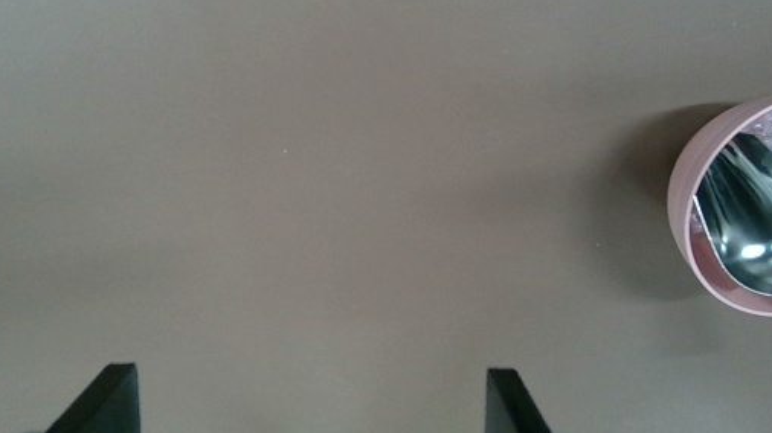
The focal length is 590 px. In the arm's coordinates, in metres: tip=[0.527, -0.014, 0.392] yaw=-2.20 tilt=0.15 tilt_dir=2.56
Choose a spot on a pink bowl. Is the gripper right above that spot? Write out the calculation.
Pink bowl: at (716, 134)
Where the gripper would land: (336, 119)
Error right in the image ≈ 0.309 m
Error up in the image ≈ -0.004 m
Image right, in the arm's axes = (cos(yaw), sin(yaw)) = (cos(-2.20), sin(-2.20)) = (-0.589, -0.808)
Image up, in the arm's axes = (-sin(yaw), cos(yaw)) = (0.808, -0.589)
Move = error right × image right + error up × image up = 0.309 × (-0.589, -0.808) + (-0.004) × (0.808, -0.589) = (-0.185, -0.247) m
Goal = tip + move = (0.527, -0.014) + (-0.185, -0.247) = (0.342, -0.261) m
Distance to move = √((-0.185)² + (-0.247)²) = 0.309 m
Lined up (within 0.02 m)? 0.309 ≥ 0.02, so no
